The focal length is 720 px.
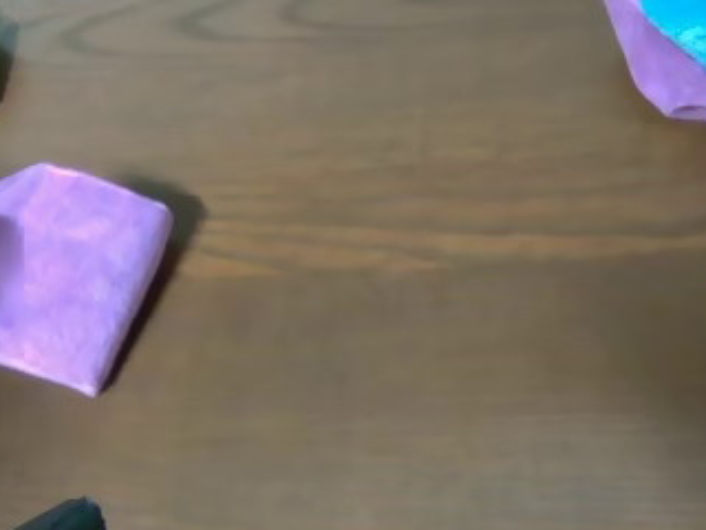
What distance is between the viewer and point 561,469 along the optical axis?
32.4 cm

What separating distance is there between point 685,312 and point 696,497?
9.4 cm

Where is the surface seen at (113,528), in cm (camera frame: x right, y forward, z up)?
(-12.2, 38.1, -13.6)

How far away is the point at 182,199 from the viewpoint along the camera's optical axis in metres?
0.499

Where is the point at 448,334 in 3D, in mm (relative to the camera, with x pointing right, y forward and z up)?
(52, 380, -37)

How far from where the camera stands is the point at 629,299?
0.359 m

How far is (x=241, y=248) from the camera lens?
0.459 meters

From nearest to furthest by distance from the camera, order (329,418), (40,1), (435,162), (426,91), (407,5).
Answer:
1. (329,418)
2. (435,162)
3. (426,91)
4. (407,5)
5. (40,1)

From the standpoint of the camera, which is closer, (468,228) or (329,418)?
(329,418)

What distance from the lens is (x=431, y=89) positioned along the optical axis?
486 millimetres

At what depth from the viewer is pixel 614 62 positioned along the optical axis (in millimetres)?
450

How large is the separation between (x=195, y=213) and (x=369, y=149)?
12.2 cm

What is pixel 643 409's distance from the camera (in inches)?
12.84

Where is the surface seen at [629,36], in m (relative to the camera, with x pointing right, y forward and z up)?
(0.169, 0.422, 0.139)

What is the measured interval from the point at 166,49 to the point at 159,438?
33.4 cm

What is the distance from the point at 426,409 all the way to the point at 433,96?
22.3 cm

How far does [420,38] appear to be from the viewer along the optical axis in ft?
1.700

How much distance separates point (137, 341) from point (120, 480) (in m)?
0.085

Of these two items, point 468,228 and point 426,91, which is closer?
point 468,228

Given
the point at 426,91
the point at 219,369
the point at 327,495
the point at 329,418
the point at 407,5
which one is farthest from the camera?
the point at 407,5

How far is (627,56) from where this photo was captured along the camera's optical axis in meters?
0.425

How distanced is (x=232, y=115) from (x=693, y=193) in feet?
1.049

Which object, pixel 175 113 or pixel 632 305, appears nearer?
pixel 632 305
